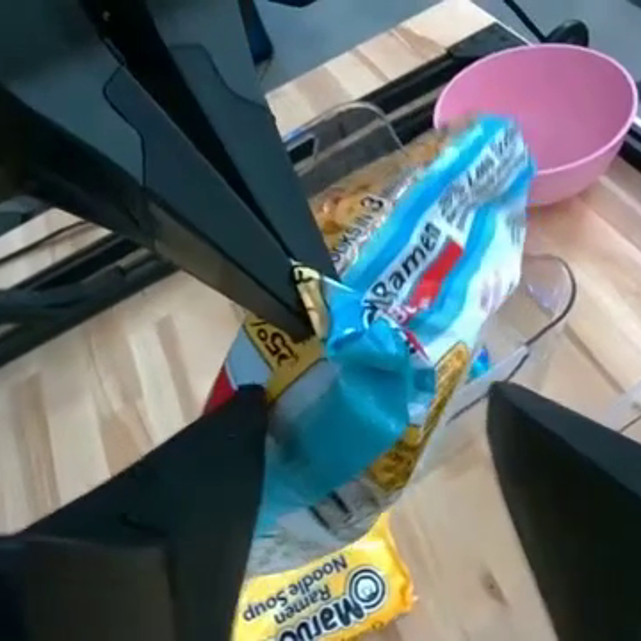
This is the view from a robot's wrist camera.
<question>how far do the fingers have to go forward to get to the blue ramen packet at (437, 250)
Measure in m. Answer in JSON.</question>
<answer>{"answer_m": 0.023}</answer>
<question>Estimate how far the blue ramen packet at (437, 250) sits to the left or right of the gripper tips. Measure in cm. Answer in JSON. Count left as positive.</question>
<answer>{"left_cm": -1.1}</answer>
